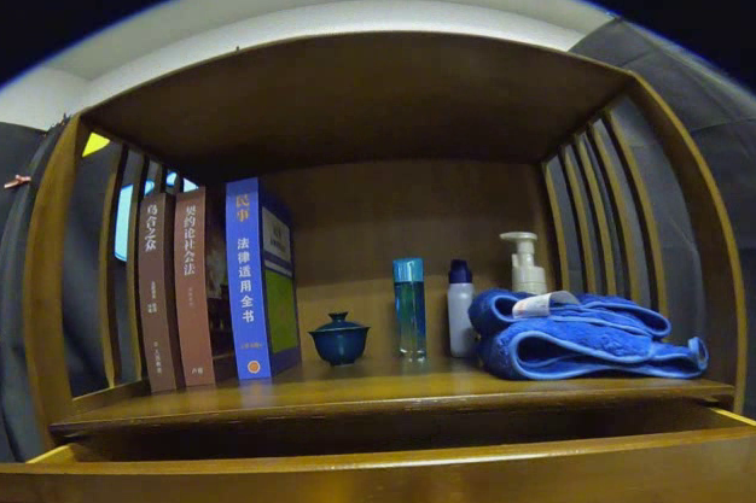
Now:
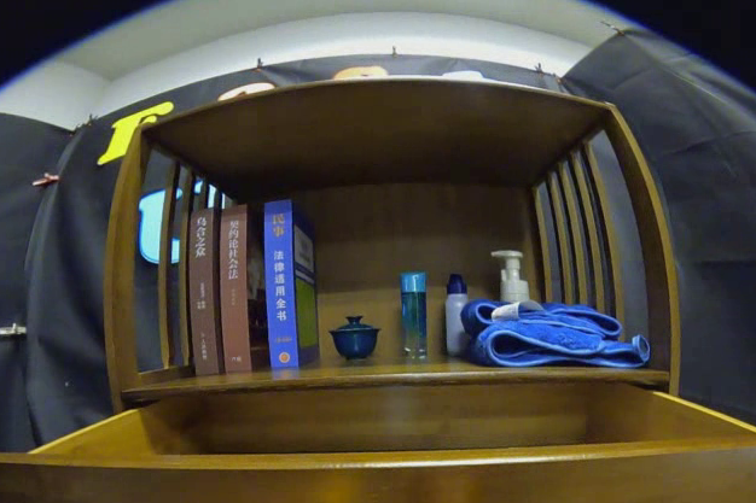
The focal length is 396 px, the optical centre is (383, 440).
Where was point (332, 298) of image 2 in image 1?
[312, 292]
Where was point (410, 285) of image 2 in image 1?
[404, 273]
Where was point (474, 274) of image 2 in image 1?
[479, 260]
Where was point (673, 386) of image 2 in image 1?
[737, 403]
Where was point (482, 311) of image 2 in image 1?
[500, 306]
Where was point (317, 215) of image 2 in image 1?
[291, 197]
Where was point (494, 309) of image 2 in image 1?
[515, 302]
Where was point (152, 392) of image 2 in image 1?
[90, 423]
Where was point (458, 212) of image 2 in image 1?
[457, 191]
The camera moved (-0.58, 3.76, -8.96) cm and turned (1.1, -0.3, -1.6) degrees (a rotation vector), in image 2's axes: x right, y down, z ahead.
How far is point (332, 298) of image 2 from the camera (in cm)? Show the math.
Match in image 1: (312, 292)
Lens distortion: too large to triangulate
Estimated depth ≈ 61.5 cm
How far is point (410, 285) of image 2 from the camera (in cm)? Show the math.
Match in image 1: (404, 273)
Lens distortion: too large to triangulate
Estimated depth ≈ 50.4 cm
